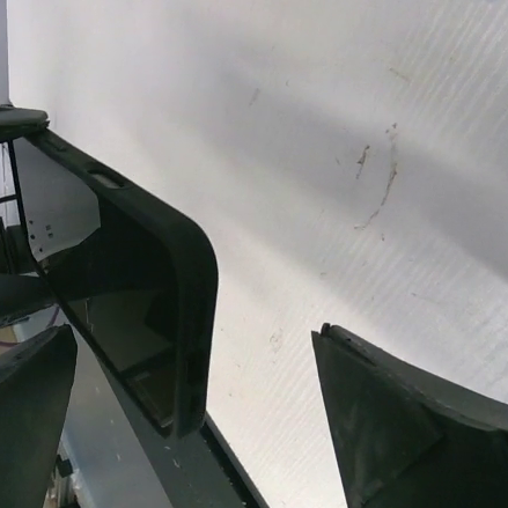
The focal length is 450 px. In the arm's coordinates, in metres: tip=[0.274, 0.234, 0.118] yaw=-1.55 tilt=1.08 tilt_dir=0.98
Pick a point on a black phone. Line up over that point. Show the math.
Black phone: pixel (126, 265)
Where the gripper would land: (195, 334)
Error right in the image: about -0.010 m
Error up in the image: about 0.024 m
Image right, in the arm's axes = (cos(yaw), sin(yaw)) = (cos(-1.55), sin(-1.55)) = (0.021, -1.000)
Image up, in the arm's axes = (-sin(yaw), cos(yaw)) = (1.000, 0.021)
Move = error right * image right + error up * image up = -0.010 * (0.021, -1.000) + 0.024 * (1.000, 0.021) = (0.024, 0.011) m
Target = tip + move = (0.274, 0.234) + (0.024, 0.011) = (0.298, 0.245) m
Length of the move = sqrt(0.024^2 + 0.011^2) = 0.026 m
Already lined up (within 0.02 m)? 0.026 >= 0.02, so no
